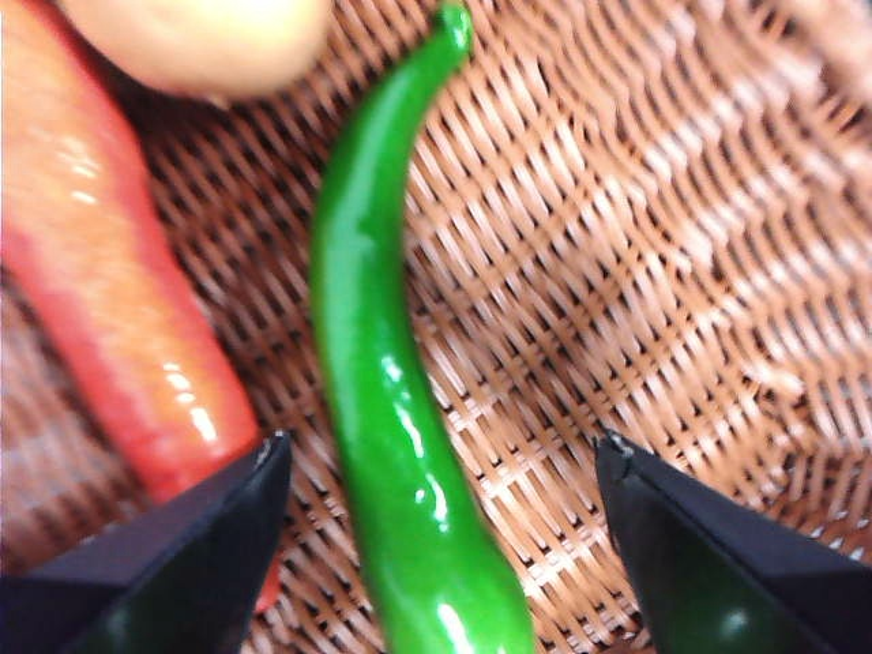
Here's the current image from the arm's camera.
[request] Which side of the pepper located at [375, 369] is the pale yellow fruit located at [206, 33] on in the image, left or right?
[reply] Left
[request] To bring the pepper located at [375, 369] to the long orange-red vegetable located at [111, 273], is the motion to the right or to the left in the image?
[reply] Left
[request] If the robot picked up the pale yellow fruit located at [206, 33] and carried it over to the pepper located at [375, 369], would it move up or down in the image?
[reply] Down
[request] In the direction the gripper is pointing, would moving 10 mm take the fingertips beyond the pale yellow fruit located at [206, 33]? (Y/N)
[reply] N
[request] Down or up: in the picture, where is the pale yellow fruit located at [206, 33] compared with the long orange-red vegetable located at [111, 273]?
[reply] Up
